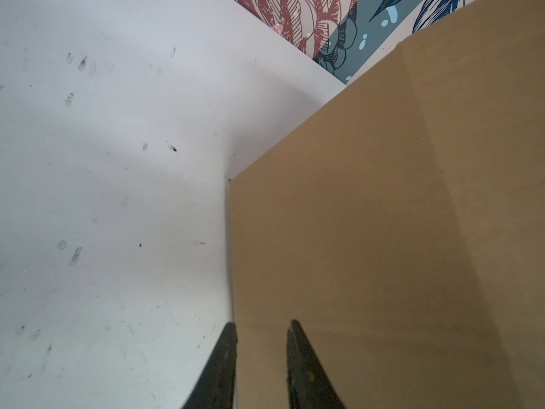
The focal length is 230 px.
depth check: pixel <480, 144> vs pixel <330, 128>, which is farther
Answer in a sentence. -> Pixel <330, 128> is the more distant one.
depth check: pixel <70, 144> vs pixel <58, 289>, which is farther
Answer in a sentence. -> Pixel <70, 144> is the more distant one.
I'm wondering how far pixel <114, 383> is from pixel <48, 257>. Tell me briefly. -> Close to 0.088 m.
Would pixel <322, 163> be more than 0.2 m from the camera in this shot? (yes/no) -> No
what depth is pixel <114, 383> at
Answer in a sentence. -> It's about 0.147 m away.
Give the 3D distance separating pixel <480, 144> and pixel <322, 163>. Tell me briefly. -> approx 0.074 m
